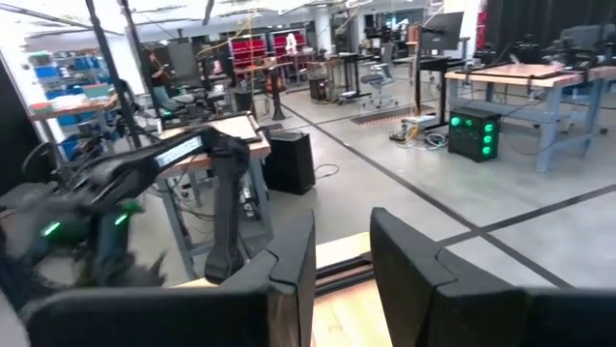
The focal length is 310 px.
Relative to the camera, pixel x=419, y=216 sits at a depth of 2.54 metres.
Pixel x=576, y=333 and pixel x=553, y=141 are 3.78 metres apart.
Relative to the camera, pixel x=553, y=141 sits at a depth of 2.99 metres.
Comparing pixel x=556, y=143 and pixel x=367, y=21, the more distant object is pixel x=367, y=21.
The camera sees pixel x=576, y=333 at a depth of 0.04 metres.
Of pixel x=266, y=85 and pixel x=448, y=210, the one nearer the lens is pixel x=448, y=210.
